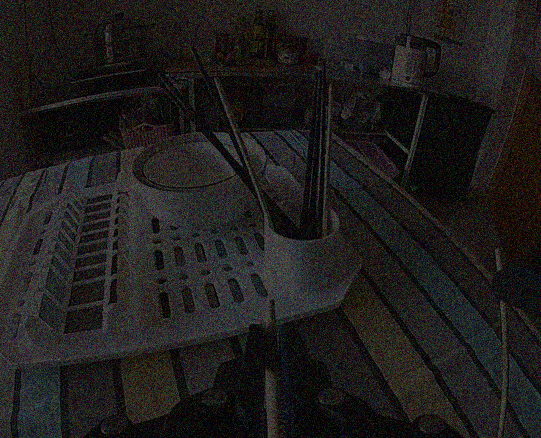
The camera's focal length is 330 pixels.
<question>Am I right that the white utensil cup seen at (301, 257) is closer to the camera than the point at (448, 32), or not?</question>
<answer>Yes</answer>
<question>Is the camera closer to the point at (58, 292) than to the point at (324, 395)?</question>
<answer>No</answer>
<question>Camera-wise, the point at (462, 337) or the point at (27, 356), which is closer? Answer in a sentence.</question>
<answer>When the point at (462, 337) and the point at (27, 356) are compared by distance to the camera, the closer is the point at (27, 356).</answer>
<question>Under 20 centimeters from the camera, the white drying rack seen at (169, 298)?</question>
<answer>No</answer>
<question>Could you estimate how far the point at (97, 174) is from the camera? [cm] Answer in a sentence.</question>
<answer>The point at (97, 174) has a depth from the camera of 47.7 centimeters.</answer>
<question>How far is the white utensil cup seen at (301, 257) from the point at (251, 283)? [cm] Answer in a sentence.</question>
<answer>The distance from the white utensil cup seen at (301, 257) to the point at (251, 283) is 6.3 centimeters.</answer>
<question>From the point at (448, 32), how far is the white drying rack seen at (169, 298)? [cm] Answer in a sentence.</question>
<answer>The distance separating the point at (448, 32) and the white drying rack seen at (169, 298) is roughly 202.8 centimeters.</answer>
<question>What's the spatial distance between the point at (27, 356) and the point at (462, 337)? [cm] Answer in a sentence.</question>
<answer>Between the point at (27, 356) and the point at (462, 337), the distance is 40.3 centimeters.</answer>
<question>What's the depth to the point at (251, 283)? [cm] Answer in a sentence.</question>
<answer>From the viewpoint of this photo, the point at (251, 283) is 30.2 centimeters away.</answer>
